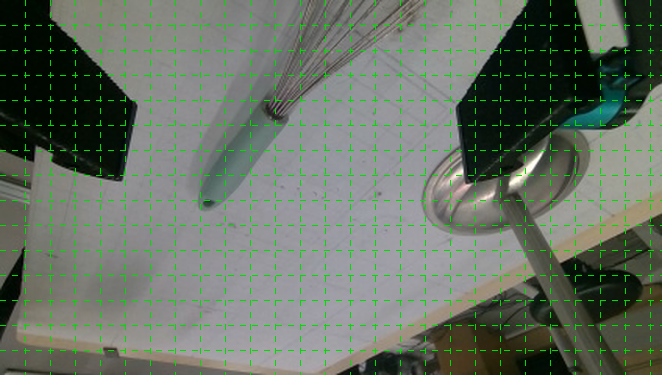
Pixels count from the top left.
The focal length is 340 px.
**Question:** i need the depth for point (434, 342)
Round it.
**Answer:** 2.28 m

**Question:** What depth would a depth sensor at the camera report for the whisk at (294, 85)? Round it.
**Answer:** 0.23 m

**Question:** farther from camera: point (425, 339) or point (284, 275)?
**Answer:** point (425, 339)

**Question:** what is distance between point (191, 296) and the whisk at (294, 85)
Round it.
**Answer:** 0.33 m

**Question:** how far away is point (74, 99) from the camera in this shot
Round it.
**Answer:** 0.07 m

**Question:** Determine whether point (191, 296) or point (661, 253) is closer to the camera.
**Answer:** point (191, 296)

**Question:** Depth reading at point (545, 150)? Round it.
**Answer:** 0.28 m

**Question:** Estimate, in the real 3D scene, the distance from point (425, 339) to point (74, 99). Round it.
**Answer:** 2.54 m

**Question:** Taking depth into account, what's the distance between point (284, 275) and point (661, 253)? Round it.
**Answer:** 1.93 m

